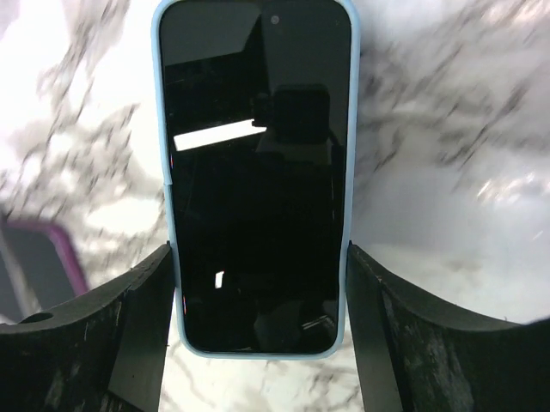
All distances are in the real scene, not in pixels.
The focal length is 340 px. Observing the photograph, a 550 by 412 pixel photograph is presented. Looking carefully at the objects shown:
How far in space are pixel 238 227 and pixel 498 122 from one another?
4.10 inches

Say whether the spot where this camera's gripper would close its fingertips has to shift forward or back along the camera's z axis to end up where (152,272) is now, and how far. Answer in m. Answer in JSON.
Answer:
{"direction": "back", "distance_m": 0.036}

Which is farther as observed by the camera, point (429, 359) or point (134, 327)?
point (134, 327)

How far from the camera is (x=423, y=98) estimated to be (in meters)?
0.13

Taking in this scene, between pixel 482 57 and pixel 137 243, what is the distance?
0.701 ft

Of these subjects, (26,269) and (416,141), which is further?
(26,269)

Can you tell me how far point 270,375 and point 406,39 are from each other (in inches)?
8.21

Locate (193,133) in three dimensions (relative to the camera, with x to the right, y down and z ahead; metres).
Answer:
(-0.031, -0.028, 0.127)

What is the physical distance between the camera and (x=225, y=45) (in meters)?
0.12

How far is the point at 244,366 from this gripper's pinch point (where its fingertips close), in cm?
12.2

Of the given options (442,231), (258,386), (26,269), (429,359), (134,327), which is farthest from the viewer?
(26,269)

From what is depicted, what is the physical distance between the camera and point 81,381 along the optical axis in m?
0.07

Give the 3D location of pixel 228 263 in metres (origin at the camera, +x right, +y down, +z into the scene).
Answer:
(-0.020, 0.023, 0.138)

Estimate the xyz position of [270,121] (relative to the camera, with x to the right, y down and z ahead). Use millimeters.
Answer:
(-3, -32, 124)

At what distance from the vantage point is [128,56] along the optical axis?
0.17 metres

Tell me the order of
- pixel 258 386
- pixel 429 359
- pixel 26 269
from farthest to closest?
pixel 26 269
pixel 258 386
pixel 429 359

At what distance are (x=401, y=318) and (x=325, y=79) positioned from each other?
0.08m

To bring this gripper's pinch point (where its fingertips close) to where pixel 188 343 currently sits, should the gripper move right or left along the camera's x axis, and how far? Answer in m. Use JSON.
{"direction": "left", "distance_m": 0.034}

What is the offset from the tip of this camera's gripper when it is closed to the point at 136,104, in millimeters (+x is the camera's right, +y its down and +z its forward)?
(-71, -76, 34)

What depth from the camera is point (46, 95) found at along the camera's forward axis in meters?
0.21

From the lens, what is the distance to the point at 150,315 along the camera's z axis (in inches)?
4.33

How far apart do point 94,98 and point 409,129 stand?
6.78 inches

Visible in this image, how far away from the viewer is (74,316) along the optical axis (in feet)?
0.25

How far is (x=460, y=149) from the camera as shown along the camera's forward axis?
13.0 cm

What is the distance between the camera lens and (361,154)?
145mm

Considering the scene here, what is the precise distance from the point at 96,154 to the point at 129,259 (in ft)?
0.25
